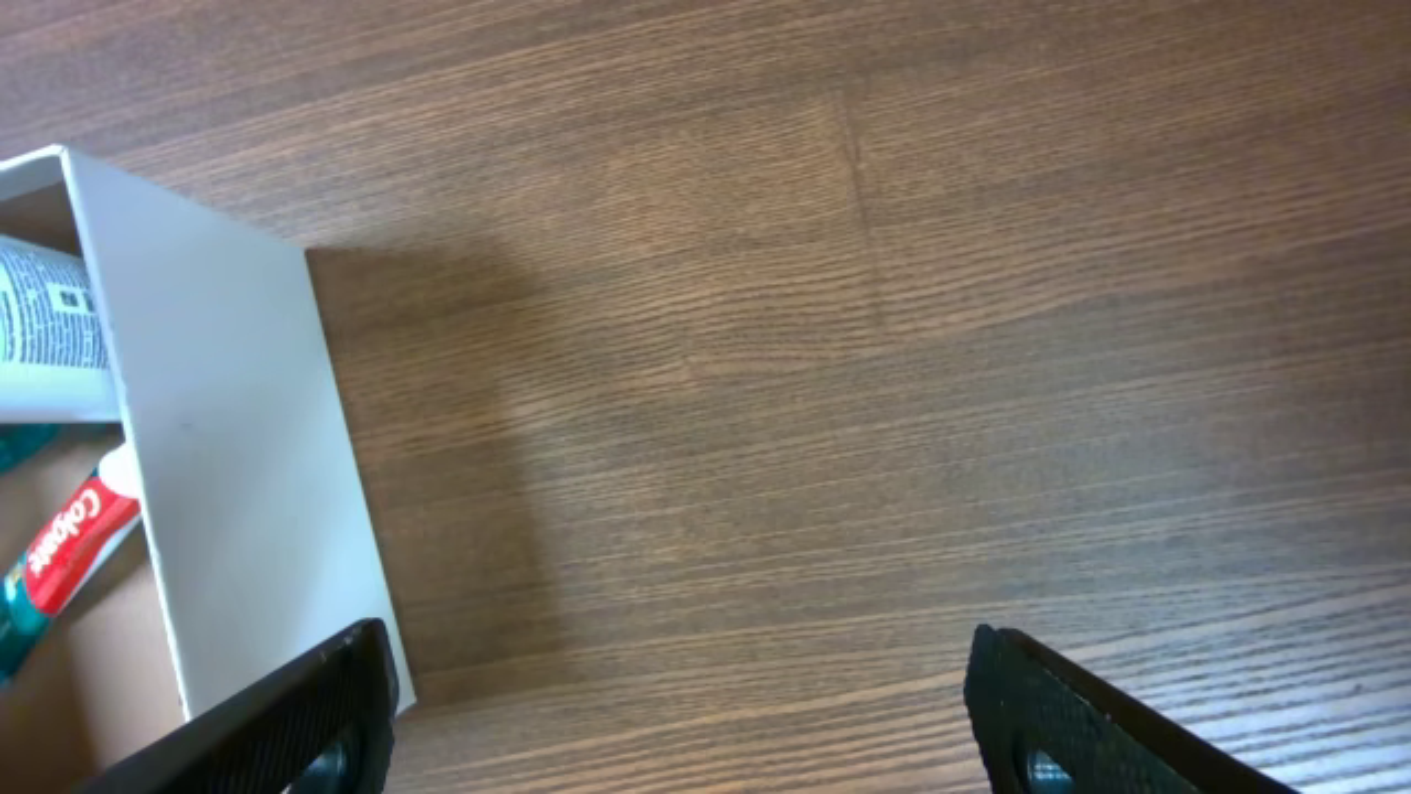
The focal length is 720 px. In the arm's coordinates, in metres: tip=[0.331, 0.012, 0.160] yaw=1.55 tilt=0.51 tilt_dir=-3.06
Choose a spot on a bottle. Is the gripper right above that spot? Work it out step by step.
Bottle: at (76, 541)
Where the gripper would land: (726, 526)
Error right in the picture ≈ -0.230 m
Error up in the picture ≈ -0.006 m
Picture right, in the arm's axes = (cos(yaw), sin(yaw)) = (cos(1.55), sin(1.55)) = (0.021, 1.000)
Picture up, in the arm's axes = (-sin(yaw), cos(yaw)) = (-1.000, 0.021)
Move = error right × picture right + error up × picture up = -0.230 × (0.021, 1.000) + (-0.006) × (-1.000, 0.021) = (0.001, -0.230) m
Target = tip + move = (0.331, 0.012) + (0.001, -0.230) = (0.332, -0.218) m
Length of the move = √(0.001² + (-0.230)²) = 0.230 m
Lined up (within 0.02 m)? 0.230 ≥ 0.02, so no
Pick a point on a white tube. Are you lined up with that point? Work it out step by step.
White tube: at (56, 378)
Where the gripper would land: (726, 526)
Error right in the picture ≈ -0.185 m
Error up in the picture ≈ 0.047 m
Picture right, in the arm's axes = (cos(yaw), sin(yaw)) = (cos(1.55), sin(1.55)) = (0.021, 1.000)
Picture up, in the arm's axes = (-sin(yaw), cos(yaw)) = (-1.000, 0.021)
Move = error right × picture right + error up × picture up = -0.185 × (0.021, 1.000) + 0.047 × (-1.000, 0.021) = (-0.051, -0.184) m
Target = tip + move = (0.331, 0.012) + (-0.051, -0.184) = (0.280, -0.172) m
Length of the move = √((-0.051)² + (-0.184)²) = 0.191 m
Lined up (within 0.02 m)? 0.191 ≥ 0.02, so no
